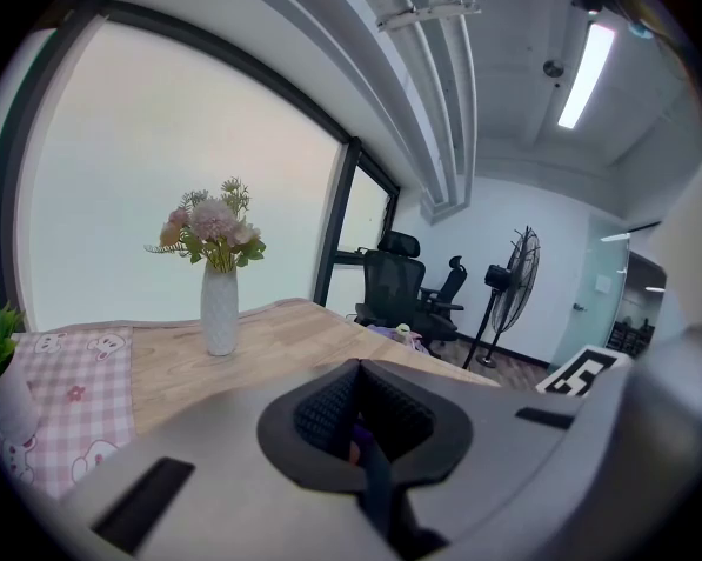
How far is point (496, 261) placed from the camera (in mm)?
2131

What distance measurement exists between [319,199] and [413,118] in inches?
36.96

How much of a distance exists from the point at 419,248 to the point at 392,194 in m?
0.857

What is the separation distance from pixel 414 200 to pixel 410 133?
785 millimetres

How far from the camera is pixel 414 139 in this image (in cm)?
121.7

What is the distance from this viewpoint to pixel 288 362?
1.162 feet

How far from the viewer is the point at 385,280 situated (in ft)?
4.368

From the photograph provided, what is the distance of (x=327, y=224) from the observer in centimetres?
122.9

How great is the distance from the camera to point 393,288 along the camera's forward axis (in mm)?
1357

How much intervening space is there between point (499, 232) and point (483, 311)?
3.955 ft

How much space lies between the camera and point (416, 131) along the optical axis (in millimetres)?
1102

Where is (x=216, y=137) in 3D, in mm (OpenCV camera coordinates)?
(-598, -622, 536)

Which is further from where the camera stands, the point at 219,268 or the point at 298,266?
the point at 298,266

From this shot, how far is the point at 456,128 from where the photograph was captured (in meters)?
1.964

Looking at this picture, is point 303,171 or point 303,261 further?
point 303,261

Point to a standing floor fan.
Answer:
(514, 280)

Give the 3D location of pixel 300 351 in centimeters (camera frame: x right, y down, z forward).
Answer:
(-12.2, 17.0, 40.5)

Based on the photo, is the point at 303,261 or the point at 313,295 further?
the point at 313,295
